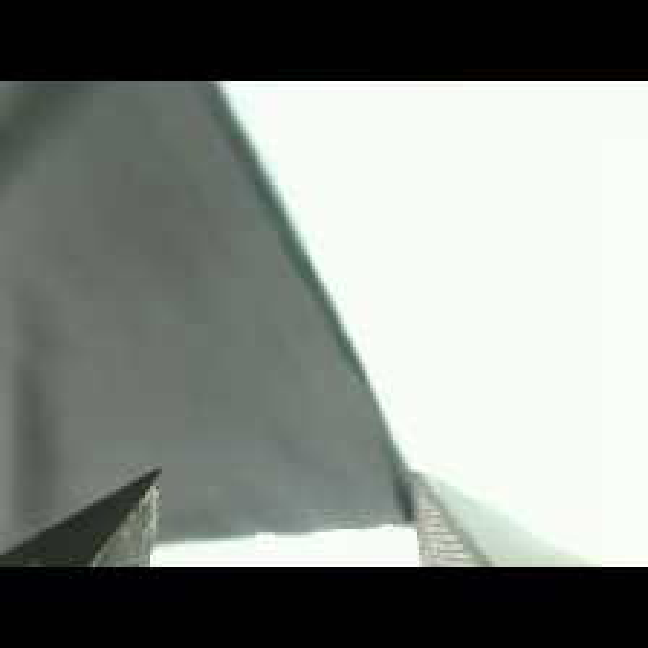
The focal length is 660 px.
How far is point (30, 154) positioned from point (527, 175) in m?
0.189

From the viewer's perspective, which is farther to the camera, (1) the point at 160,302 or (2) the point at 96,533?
(1) the point at 160,302

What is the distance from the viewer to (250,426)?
27.5 cm

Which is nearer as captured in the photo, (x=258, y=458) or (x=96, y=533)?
(x=96, y=533)

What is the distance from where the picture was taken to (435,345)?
0.698ft

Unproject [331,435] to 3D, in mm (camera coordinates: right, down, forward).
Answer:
(19, 29, 255)

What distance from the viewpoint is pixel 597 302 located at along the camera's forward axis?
7.10 inches

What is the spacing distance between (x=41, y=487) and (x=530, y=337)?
300 millimetres

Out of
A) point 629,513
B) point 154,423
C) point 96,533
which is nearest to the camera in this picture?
point 96,533

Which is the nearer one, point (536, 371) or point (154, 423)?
point (536, 371)

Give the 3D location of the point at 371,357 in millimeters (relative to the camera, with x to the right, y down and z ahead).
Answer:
(31, -1, 227)

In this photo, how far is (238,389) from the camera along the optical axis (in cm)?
26.7

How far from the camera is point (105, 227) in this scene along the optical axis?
260 mm

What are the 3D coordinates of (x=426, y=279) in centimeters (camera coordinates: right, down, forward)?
(4.4, -2.5, 20.2)

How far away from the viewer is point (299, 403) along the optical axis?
254 millimetres

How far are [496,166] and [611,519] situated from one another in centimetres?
12.0

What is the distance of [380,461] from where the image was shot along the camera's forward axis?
0.250 m

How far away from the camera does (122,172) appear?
0.242 metres

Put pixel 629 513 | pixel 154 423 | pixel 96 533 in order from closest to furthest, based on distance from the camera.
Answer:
pixel 96 533, pixel 629 513, pixel 154 423

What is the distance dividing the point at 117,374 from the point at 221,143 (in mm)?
130

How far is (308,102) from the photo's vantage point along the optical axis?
19.3 cm

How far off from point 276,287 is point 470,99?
9.0 cm
